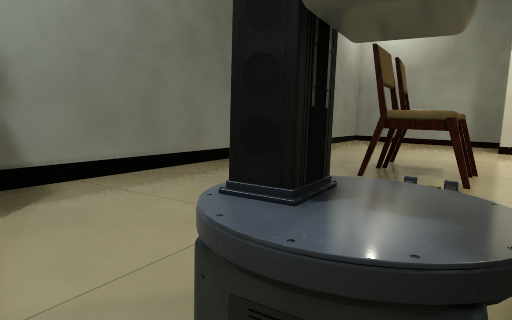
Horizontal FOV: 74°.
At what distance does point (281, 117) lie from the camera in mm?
469

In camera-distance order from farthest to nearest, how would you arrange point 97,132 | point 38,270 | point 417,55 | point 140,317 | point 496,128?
1. point 417,55
2. point 496,128
3. point 97,132
4. point 38,270
5. point 140,317

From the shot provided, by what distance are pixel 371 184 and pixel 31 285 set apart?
0.75m

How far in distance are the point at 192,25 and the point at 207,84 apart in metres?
0.46

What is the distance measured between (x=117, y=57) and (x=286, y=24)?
6.231 ft

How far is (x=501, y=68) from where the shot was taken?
5.54 m

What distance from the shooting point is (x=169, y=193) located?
1662 mm

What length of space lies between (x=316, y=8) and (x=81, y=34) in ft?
6.10

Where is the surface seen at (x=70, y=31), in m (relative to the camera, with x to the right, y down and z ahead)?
(-0.986, -0.683, 1.821)

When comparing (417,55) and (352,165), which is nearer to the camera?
(352,165)

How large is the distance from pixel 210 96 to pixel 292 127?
2.49 meters

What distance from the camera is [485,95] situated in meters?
5.68

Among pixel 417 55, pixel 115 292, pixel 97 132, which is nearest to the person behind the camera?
pixel 115 292

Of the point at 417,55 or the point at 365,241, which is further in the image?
the point at 417,55

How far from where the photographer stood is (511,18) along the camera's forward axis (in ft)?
17.77

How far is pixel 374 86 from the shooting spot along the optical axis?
657.3cm

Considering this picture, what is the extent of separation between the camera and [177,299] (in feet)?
2.32

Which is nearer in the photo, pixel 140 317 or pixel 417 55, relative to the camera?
pixel 140 317

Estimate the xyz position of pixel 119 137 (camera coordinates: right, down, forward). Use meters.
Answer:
(-0.853, -0.141, 2.140)

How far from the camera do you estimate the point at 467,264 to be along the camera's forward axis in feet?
0.95

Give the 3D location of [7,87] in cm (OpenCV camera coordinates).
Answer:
(-115.7, -33.8, 159.4)

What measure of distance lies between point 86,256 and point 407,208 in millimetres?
808

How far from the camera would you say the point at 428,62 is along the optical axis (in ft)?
19.90
